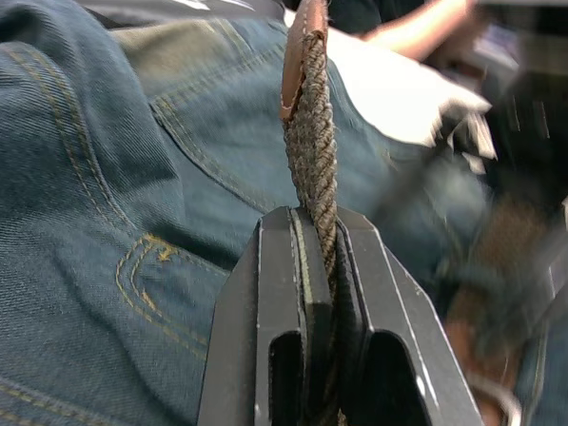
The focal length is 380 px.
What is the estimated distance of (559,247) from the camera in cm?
11.1

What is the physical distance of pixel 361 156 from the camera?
262 mm

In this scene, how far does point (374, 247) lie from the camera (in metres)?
0.07

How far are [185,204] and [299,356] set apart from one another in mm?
128

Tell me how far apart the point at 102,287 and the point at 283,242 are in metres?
0.09

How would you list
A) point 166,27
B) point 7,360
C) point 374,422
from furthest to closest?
1. point 166,27
2. point 7,360
3. point 374,422

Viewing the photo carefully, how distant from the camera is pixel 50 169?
0.431ft

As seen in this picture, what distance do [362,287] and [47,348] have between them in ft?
0.34

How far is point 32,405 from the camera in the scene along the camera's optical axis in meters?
0.10

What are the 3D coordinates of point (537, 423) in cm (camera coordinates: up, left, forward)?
(-8.0, -9.6, 14.0)

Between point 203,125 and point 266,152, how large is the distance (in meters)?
0.04

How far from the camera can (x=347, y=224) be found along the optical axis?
0.246 feet

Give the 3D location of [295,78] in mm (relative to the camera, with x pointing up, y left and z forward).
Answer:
(29, -2, 81)

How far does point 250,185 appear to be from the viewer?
20.3 centimetres

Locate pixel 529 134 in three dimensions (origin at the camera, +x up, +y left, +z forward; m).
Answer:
(0.029, -0.091, 0.137)

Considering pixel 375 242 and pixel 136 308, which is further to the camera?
pixel 136 308

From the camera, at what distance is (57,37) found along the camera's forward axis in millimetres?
134

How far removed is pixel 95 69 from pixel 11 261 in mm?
74

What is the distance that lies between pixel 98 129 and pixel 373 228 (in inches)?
4.60

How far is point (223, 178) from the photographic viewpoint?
0.20 m

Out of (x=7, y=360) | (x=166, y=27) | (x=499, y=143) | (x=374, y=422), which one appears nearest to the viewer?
(x=374, y=422)

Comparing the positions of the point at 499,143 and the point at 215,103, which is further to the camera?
the point at 215,103
